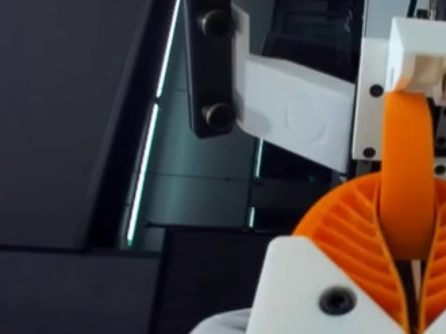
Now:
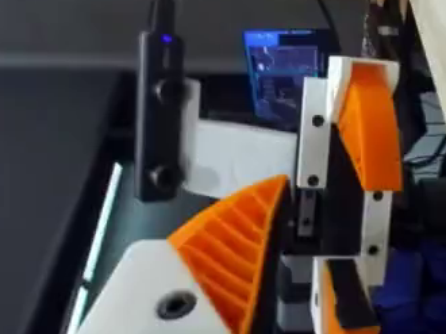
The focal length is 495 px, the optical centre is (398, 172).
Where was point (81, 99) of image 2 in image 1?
out of view
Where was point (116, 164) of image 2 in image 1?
out of view
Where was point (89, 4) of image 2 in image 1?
out of view
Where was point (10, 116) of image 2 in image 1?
out of view
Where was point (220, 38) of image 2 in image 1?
out of view
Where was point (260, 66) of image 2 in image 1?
out of view
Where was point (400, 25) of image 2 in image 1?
out of view
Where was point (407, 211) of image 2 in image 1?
out of view
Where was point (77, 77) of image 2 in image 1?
out of view
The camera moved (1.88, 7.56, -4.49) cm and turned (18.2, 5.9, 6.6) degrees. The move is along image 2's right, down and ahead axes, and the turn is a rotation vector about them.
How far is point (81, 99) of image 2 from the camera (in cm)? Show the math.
Same point in image 1: out of view, so can't triangulate
Depth by eye ≈ 283.9 cm
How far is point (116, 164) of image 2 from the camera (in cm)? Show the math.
Same point in image 1: out of view, so can't triangulate
Depth by eye ≈ 290.5 cm
